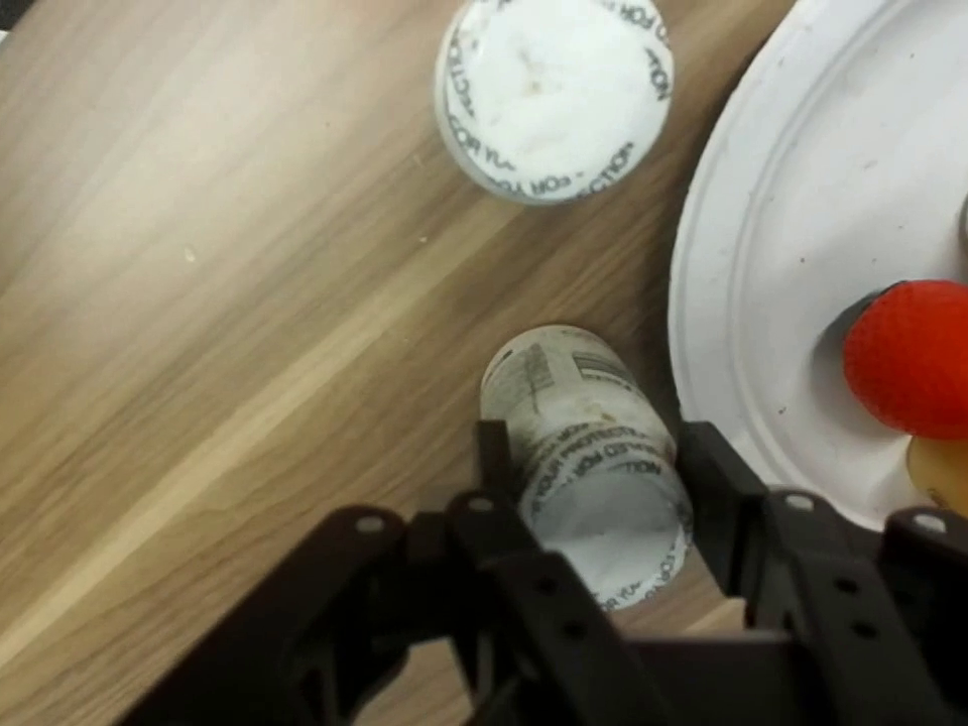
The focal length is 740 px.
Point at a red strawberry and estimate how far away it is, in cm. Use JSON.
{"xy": [940, 341], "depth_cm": 19.0}
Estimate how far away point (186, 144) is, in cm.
21.1
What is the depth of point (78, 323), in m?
0.229
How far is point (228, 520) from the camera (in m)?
0.252
